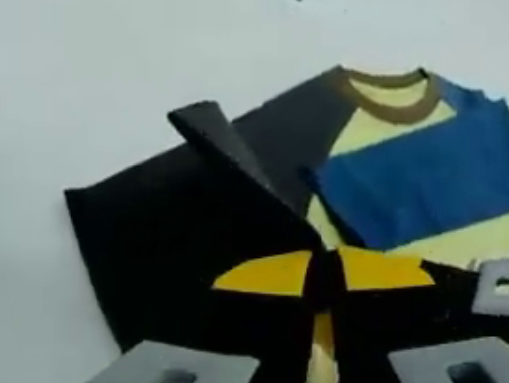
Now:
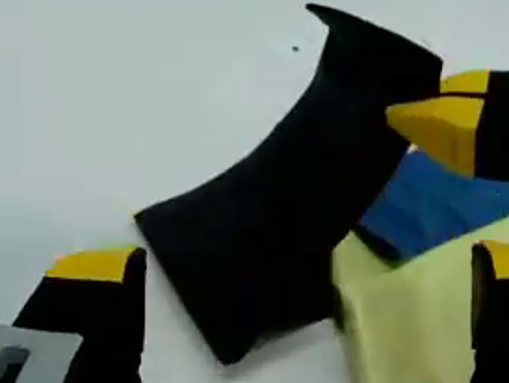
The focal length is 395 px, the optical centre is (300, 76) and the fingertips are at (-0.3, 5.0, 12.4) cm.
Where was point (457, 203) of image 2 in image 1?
[432, 201]
